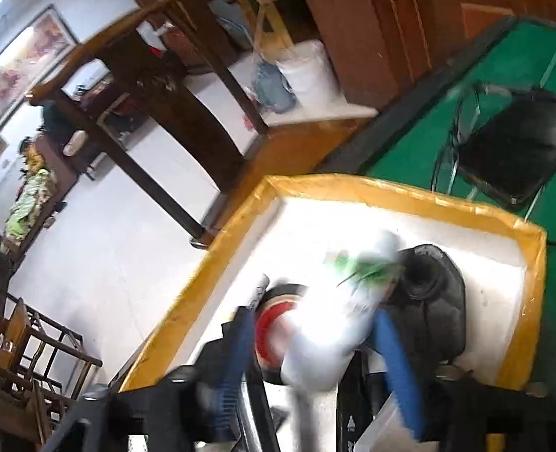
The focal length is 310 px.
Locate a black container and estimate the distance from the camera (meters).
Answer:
[433, 301], 0.137 meters

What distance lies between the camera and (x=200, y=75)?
142.22 inches

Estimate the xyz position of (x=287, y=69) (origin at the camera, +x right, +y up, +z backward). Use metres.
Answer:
(0.036, 0.916, -1.653)

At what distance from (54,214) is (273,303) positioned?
441.9 cm

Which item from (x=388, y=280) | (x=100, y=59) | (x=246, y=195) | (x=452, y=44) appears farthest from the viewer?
(x=452, y=44)

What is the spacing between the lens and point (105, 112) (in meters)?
2.872

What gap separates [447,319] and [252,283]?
131 millimetres

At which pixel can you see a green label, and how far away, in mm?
(342, 327), 119 mm

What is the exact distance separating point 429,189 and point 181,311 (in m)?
0.196

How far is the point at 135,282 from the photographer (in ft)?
5.267

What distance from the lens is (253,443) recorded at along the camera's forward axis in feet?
0.383

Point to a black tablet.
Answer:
[518, 146]

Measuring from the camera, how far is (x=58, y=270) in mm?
2294

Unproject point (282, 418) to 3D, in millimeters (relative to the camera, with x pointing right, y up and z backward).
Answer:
(0, -110, -154)

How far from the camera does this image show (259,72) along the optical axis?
1837mm

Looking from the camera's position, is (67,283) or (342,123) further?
(67,283)

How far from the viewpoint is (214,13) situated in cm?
305.3

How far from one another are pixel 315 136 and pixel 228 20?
9.478ft

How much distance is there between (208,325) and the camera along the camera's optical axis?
0.690ft

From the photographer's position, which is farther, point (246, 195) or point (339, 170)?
point (246, 195)
